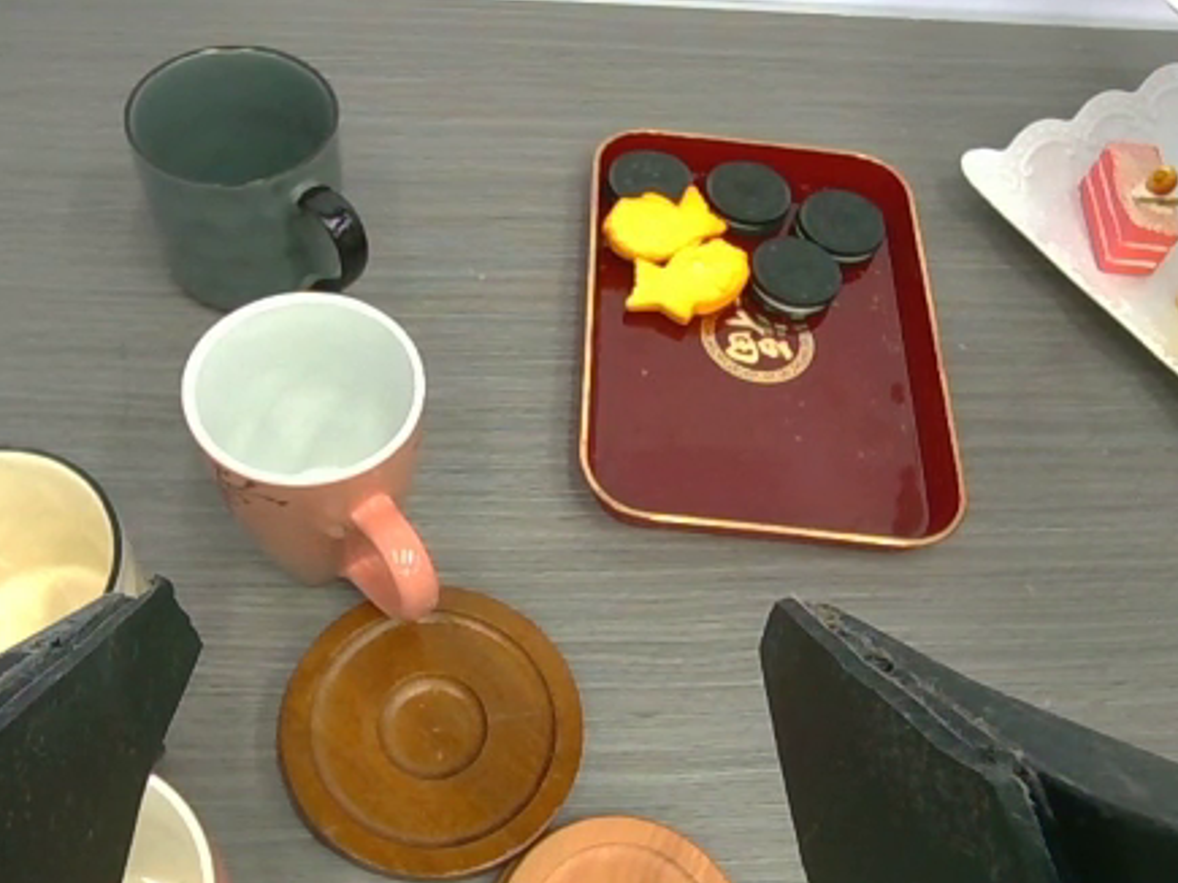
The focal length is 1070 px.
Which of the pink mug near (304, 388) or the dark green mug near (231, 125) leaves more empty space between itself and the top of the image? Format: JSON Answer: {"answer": "the pink mug"}
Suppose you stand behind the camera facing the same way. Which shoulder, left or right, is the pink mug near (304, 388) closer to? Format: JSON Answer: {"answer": "left"}
